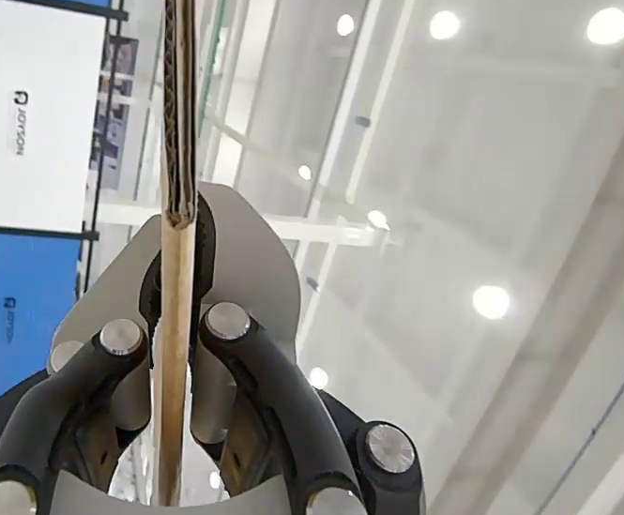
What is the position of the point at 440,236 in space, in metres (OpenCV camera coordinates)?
(1.648, -0.244, 6.661)

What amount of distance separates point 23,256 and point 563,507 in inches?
234.74

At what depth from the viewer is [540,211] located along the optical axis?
567.9 centimetres

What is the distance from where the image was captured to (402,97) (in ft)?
22.831

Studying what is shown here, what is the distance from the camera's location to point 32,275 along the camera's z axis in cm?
271.5

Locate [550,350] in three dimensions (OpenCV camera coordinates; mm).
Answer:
(2610, 1059, 5886)

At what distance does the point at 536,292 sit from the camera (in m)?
5.777

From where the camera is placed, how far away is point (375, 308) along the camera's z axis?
7628 mm

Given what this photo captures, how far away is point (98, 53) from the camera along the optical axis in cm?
224.5

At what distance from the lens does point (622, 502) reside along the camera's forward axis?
5.667m

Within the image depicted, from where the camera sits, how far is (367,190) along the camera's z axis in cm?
762.7

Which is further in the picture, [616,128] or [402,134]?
[402,134]

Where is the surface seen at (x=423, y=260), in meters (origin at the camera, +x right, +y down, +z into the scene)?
(1.473, 0.077, 6.906)

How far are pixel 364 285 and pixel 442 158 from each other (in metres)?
2.382

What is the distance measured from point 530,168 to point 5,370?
18.735 ft

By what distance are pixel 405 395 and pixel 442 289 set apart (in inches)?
68.20

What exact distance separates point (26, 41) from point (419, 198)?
568.5cm

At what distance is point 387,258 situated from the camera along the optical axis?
739.6 cm

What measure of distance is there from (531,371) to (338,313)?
10.139ft
